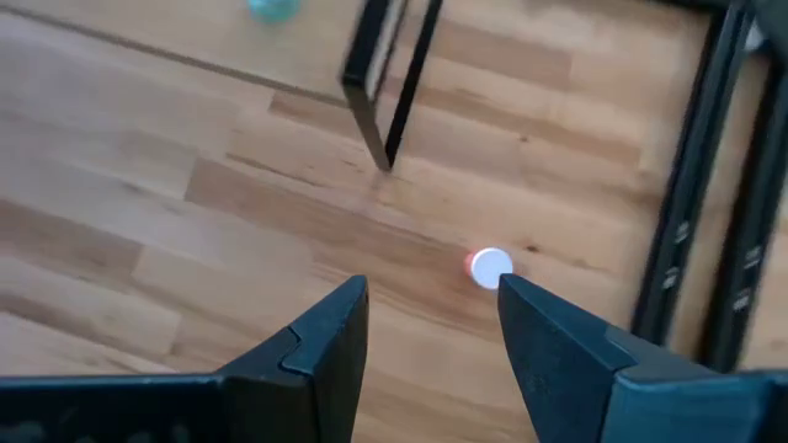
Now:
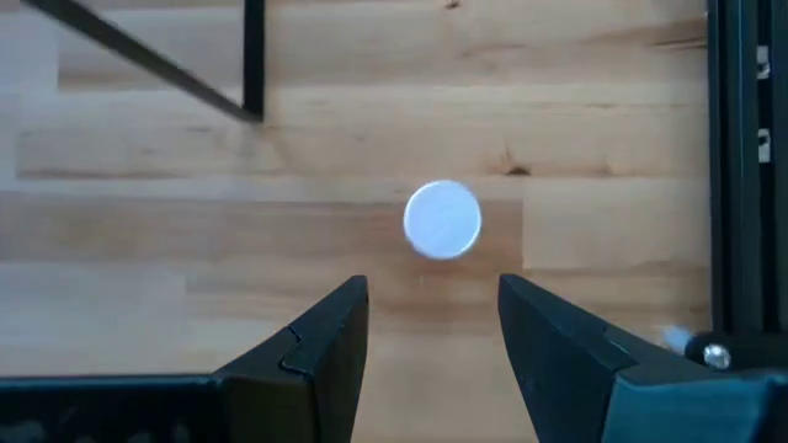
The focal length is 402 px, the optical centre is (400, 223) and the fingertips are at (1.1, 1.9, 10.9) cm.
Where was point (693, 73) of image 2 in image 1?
[647, 223]
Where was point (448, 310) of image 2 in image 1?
[467, 318]
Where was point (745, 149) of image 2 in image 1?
[658, 277]
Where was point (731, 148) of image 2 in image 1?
[656, 271]
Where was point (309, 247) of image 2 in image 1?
[397, 257]
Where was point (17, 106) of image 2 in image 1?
[236, 113]
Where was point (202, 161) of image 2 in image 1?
[345, 183]
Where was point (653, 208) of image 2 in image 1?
[602, 293]
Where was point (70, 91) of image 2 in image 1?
[275, 115]
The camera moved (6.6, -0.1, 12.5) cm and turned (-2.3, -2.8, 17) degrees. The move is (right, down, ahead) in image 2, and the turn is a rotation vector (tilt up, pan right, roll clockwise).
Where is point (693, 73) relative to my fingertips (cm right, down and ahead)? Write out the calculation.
In image 1: (647, 223)
Lens distortion: small
Without the rotation = (647, 223) rotated by (2.3, 2.8, -17) degrees = (662, 129)
Disparity in y = 129 − 73 = 56 px
Pixels from centre = 129 − 223 = -94 px
Depth = (focal length × move down − pixels from centre × move ahead) ÷ disparity = (402 × (-0.1) − (-94) × 12.5) ÷ 56 = (-40.2 − (-1175)) ÷ 56 = 1134.8 ÷ 56 = 20.3 cm
Right of the camera ≈ 15.0 cm
Down from the camera ≈ -7.7 cm
Offset = (right, down, depth) − fingertips = (15.0, -7.7, 20.3) − (1.1, 1.9, 10.9) = (13.9, -9.6, 9.4) cm
Between the fingers? no
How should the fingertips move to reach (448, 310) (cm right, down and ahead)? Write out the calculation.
In image 1: (467, 318)
Lens distortion: small
Without the rotation = (467, 318) rotated by (2.3, 2.8, -17) degrees = (509, 276)
Disparity in x = 509 − 448 = 61 px
Pixels from centre = 509 − 400 = 109 px
Depth = (focal length × move right − pixels from centre × move ahead) ÷ disparity = (402 × 6.6 − 109 × 12.5) ÷ 61 = (2653.2 − 1362.5) ÷ 61 = 1290.7 ÷ 61 = 21.2 cm
Right of the camera = (x − centre x) × depth ÷ focal length = (448 − 400) × 21.2 ÷ 402 = 2.5 cm
Down from the camera = (y − centre y) × depth ÷ focal length = (310 − 223) × 21.2 ÷ 402 = 4.6 cm
Offset = (right, down, depth) − fingertips = (2.5, 4.6, 21.2) − (1.1, 1.9, 10.9) = (1.4, 2.7, 10.3) cm
Between the fingers? no
